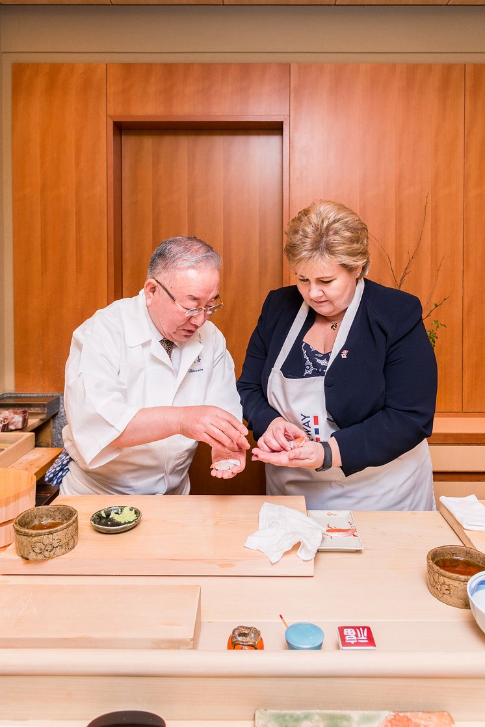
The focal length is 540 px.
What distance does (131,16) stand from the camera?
3.21 m

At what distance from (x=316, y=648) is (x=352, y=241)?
3.85 feet

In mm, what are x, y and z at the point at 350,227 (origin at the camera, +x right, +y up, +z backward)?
(340, 430, -1709)

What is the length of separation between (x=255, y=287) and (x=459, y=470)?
64.4 inches

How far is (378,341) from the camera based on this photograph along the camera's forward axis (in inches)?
70.4

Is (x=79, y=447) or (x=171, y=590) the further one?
(x=79, y=447)

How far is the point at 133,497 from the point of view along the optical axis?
1.68 m

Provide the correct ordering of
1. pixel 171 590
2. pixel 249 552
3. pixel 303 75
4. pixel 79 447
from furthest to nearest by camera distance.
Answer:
pixel 303 75 → pixel 79 447 → pixel 249 552 → pixel 171 590

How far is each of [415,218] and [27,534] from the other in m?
2.81

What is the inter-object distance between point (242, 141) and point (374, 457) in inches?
95.5

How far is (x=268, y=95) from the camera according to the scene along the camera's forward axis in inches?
125

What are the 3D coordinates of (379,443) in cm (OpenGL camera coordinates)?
(44, -25, -173)

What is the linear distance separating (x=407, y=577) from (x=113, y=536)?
75cm

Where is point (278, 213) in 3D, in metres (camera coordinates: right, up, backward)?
(0.23, 0.96, -3.45)

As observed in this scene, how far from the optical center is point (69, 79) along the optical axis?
3.20 m

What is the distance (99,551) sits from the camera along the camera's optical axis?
4.45 ft

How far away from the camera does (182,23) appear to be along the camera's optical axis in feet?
10.5

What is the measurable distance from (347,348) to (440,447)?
1.43 meters

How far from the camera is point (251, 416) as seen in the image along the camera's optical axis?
1977mm

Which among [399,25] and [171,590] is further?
[399,25]

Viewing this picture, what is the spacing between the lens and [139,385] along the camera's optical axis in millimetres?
1828

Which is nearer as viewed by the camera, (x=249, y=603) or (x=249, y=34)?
(x=249, y=603)

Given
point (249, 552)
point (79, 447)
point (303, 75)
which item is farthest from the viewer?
point (303, 75)
